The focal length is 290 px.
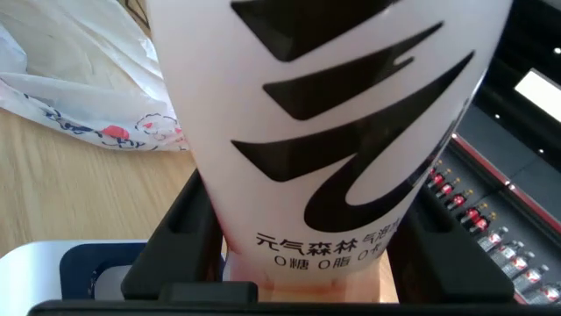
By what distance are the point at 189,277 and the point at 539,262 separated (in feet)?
8.126

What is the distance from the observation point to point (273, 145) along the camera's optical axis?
55 millimetres

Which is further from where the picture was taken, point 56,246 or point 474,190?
point 474,190

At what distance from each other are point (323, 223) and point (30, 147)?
0.793ft

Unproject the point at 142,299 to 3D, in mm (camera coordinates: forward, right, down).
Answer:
(64, -30, 31)

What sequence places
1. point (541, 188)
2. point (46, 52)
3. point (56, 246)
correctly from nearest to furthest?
point (56, 246), point (46, 52), point (541, 188)

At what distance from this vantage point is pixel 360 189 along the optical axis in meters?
0.063

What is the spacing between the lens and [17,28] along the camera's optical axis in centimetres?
30.1

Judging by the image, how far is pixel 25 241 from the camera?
0.544ft

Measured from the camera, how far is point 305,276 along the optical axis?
84mm

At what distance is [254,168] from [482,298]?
0.057 meters

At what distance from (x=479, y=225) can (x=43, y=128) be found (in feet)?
7.584

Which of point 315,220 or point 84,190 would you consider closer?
point 315,220

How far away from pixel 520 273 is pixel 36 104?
2.447 m

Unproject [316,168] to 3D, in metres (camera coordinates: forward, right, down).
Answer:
(0.058, 0.007, 0.002)

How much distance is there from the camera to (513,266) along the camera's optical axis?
1849 mm

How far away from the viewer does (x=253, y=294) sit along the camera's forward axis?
0.065 meters

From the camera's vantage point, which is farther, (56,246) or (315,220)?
(56,246)

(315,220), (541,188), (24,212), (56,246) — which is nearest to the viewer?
(315,220)

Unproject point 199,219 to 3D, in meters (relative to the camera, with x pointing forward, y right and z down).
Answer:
(0.085, -0.024, 0.018)

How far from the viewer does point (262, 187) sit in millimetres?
63

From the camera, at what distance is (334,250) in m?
0.076
